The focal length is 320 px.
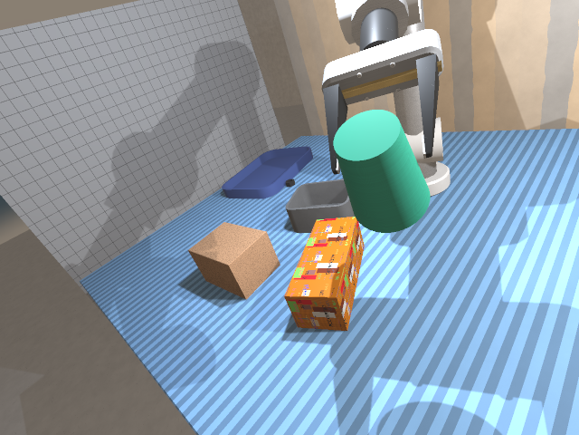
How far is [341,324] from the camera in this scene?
1.515 feet

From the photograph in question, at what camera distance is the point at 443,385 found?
365mm

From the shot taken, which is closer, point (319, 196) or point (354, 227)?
point (354, 227)

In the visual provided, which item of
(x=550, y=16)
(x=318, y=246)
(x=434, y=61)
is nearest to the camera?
(x=434, y=61)

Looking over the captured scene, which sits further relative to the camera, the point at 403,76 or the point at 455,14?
the point at 455,14

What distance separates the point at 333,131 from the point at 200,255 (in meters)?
0.393

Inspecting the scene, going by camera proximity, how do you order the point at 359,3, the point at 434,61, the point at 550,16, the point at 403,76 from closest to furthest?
1. the point at 434,61
2. the point at 403,76
3. the point at 359,3
4. the point at 550,16

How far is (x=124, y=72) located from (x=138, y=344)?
81.4 centimetres

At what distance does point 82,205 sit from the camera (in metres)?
0.954

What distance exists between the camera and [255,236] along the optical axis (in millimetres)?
601

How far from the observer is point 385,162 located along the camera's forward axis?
0.773 ft

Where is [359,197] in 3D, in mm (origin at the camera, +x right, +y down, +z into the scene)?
(60, -17, 272)

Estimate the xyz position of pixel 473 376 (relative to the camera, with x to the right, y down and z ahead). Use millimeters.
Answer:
(210, 181, 363)

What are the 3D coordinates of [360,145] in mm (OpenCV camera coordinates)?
(54, -55, 242)

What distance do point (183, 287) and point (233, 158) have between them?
72.5 centimetres

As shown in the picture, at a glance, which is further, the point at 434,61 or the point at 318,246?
the point at 318,246

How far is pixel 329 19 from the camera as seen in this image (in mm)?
1065

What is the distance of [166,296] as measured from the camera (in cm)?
67.7

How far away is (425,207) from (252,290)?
1.290 feet

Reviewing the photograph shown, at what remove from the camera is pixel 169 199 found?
3.731 feet

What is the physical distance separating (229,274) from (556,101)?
0.892 meters

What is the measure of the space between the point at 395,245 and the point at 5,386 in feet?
7.095

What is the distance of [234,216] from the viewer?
0.904 meters
